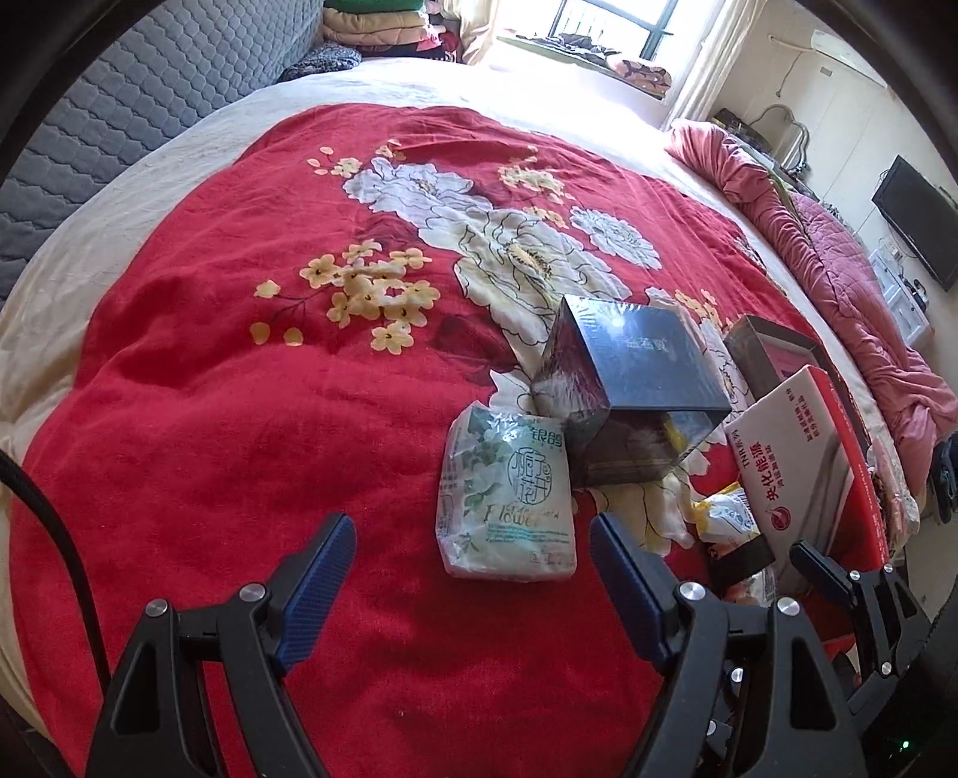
Is the pale green tissue pack seen at (506,497) more than 40 millimeters in width? Yes.
How far apart are the pale green tissue pack seen at (506,497) and the red floral blanket seen at (239,389) in real space, point to point in mm? 139 millimeters.
